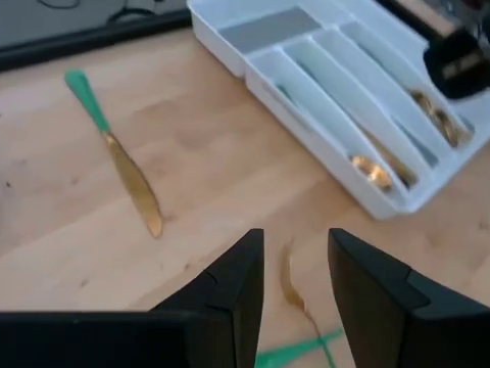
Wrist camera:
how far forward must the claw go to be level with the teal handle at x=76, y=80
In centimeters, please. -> 29.8
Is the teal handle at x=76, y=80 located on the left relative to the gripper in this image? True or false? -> true
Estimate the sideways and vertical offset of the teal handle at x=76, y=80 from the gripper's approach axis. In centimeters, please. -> left by 22.7, then up by 4.2
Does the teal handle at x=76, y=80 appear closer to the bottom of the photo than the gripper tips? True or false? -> false
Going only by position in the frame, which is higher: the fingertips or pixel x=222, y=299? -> the fingertips
